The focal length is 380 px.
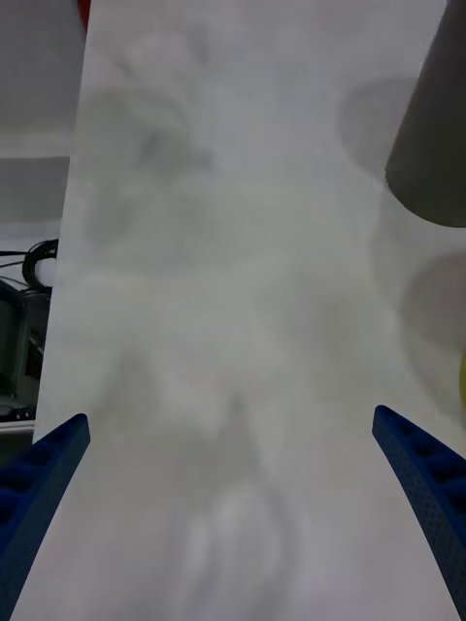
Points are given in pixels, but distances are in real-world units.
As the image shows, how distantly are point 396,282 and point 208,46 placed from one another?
1.578 feet

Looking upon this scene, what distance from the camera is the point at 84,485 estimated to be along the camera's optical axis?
0.339 m

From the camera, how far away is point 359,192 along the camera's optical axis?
0.485 metres

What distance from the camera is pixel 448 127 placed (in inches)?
14.55

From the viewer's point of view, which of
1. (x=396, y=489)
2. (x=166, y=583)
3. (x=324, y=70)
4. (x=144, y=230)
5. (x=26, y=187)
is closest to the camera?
(x=166, y=583)

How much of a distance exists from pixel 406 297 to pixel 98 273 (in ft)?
1.137

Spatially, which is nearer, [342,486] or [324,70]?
[342,486]

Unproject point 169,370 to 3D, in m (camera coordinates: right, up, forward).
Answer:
(-0.060, -0.058, 0.387)

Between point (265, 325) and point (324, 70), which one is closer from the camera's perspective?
point (265, 325)

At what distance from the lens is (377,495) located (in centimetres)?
34.6

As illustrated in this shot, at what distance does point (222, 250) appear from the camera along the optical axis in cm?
44.7

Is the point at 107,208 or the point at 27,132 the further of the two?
the point at 27,132

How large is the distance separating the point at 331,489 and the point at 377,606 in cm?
9.4

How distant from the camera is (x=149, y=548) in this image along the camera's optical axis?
32.3 centimetres

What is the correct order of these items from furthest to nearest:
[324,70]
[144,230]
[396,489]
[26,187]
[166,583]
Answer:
[26,187] → [324,70] → [144,230] → [396,489] → [166,583]

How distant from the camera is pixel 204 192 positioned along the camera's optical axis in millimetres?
480

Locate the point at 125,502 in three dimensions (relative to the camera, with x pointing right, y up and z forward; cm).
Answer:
(-9.2, -16.8, 33.7)

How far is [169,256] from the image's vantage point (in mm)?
441

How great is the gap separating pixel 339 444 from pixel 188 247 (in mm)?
267

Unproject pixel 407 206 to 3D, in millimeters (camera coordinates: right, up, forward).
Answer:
(223, 134, 475)

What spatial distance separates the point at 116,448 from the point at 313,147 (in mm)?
445

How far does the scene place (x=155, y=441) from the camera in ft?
1.178

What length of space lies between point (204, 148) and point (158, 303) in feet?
0.767
